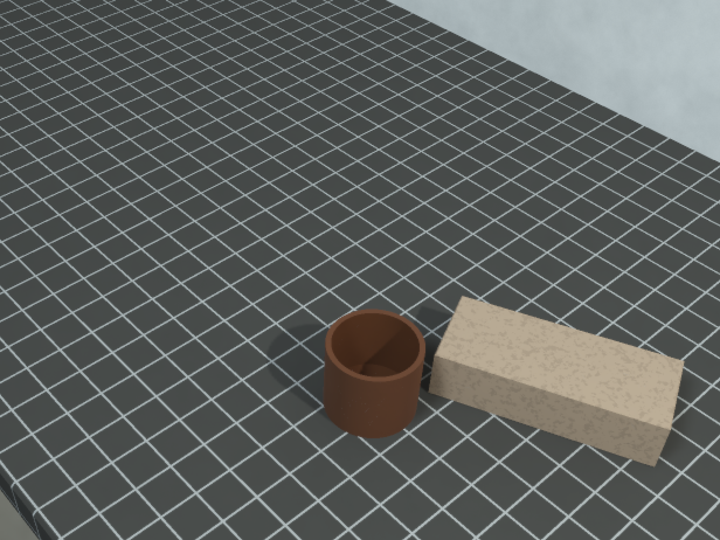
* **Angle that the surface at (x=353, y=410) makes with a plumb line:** 0°
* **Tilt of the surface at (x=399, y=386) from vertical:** 0°
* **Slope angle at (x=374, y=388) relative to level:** 90°
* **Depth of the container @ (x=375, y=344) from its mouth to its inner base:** 4.2 centimeters
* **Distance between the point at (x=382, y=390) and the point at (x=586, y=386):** 11.0 centimeters
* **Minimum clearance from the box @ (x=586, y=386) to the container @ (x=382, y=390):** 0.8 centimeters
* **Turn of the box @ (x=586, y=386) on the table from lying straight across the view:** 21°
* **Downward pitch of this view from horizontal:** 42°
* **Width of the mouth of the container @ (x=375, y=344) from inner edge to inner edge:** 4.8 centimeters
